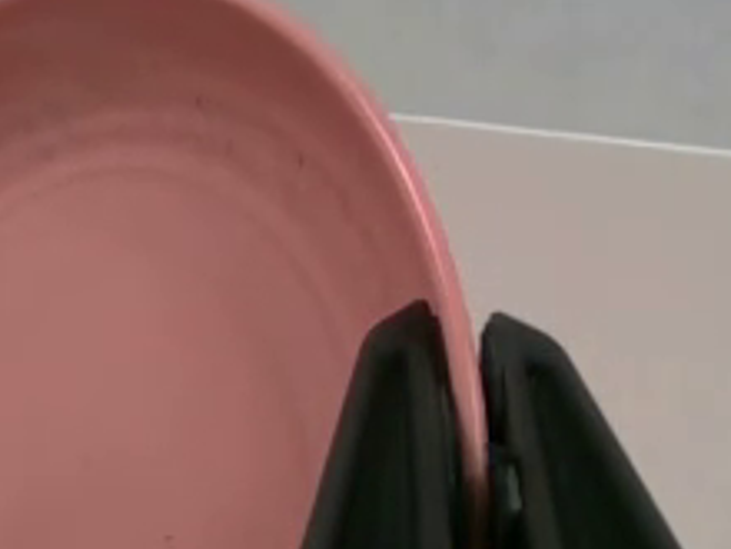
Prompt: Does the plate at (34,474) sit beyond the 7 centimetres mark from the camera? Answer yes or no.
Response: yes

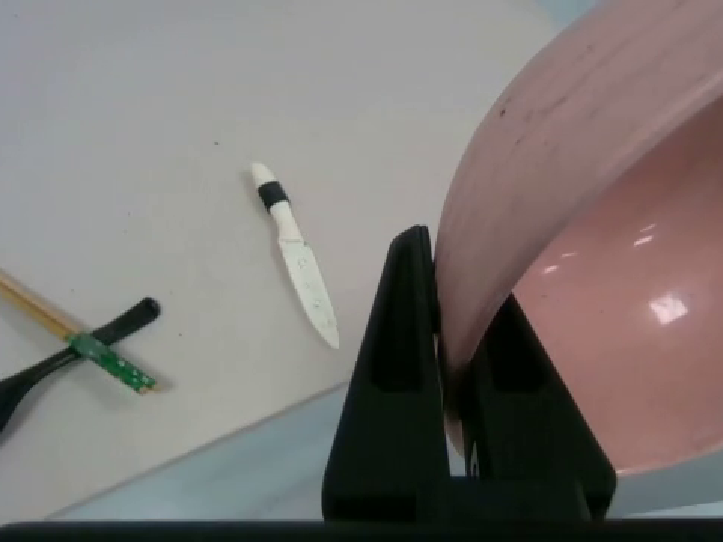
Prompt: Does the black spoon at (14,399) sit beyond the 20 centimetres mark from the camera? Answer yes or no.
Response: yes

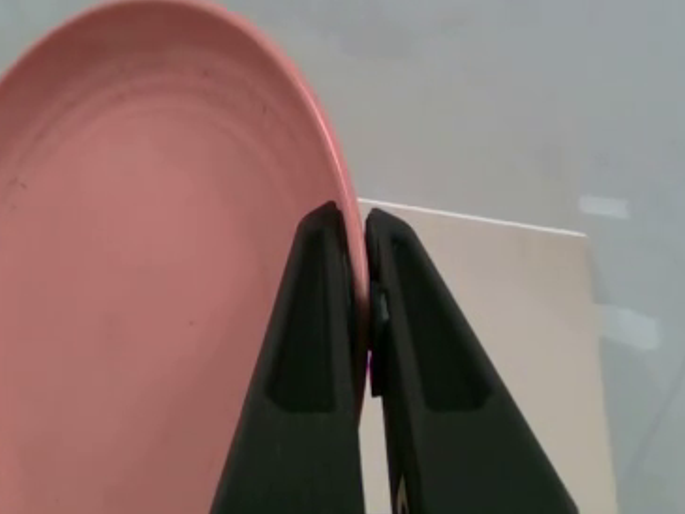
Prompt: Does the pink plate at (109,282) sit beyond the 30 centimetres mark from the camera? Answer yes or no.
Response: no

